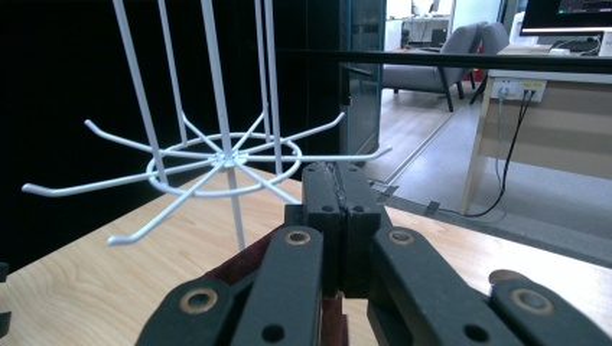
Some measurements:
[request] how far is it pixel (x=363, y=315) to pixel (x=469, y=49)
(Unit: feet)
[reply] 10.7 feet
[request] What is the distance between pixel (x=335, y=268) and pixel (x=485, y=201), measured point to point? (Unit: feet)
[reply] 5.9 feet
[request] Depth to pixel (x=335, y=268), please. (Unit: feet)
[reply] 0.3 feet
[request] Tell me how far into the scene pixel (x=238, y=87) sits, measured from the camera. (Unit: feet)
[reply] 4.5 feet
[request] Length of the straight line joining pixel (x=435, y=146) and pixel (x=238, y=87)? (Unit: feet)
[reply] 5.1 feet
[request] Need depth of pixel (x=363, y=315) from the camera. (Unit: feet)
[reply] 1.1 feet
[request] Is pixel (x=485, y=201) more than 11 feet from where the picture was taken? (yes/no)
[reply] no
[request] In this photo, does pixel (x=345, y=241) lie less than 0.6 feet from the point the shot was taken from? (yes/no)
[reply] yes
